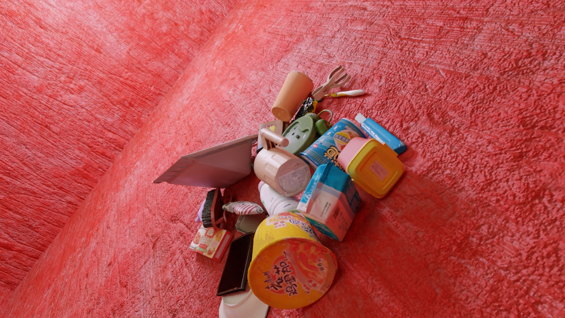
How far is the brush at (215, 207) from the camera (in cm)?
103.3
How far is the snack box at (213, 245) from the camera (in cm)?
102.6
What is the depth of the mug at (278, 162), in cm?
81.4
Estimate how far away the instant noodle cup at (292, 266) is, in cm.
68.0
